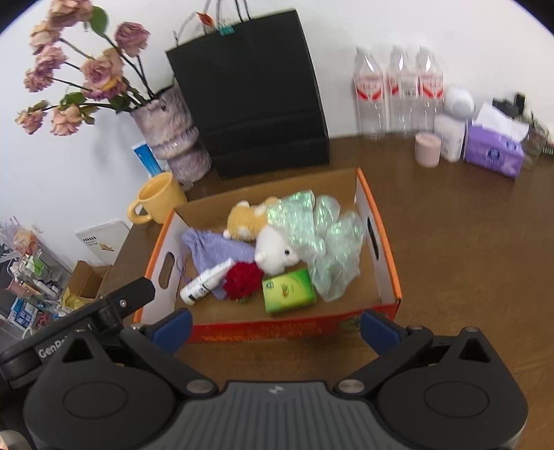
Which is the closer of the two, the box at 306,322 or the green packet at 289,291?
I'd say the box.
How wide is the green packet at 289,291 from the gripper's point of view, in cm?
Around 6.4cm, I'd say.
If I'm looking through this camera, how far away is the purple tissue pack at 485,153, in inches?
The camera is 14.5in from the purple tissue pack at 485,153.
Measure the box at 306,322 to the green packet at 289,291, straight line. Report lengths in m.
Estimated: 0.077m.
